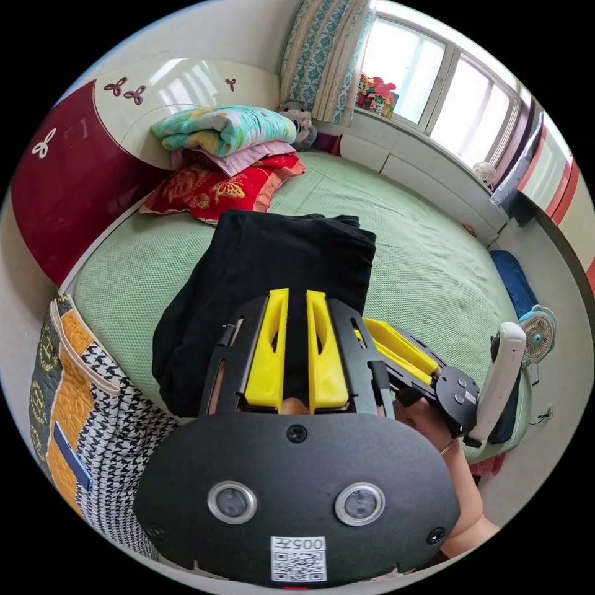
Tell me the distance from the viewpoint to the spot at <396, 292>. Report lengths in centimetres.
53.8 centimetres
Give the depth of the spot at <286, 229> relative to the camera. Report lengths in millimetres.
317 millimetres
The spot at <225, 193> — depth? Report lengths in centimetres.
49.3 centimetres
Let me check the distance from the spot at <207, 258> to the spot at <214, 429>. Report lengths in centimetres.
26.1 centimetres
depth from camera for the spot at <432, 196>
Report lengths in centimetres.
125.7 centimetres
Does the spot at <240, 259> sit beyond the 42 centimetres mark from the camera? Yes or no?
no
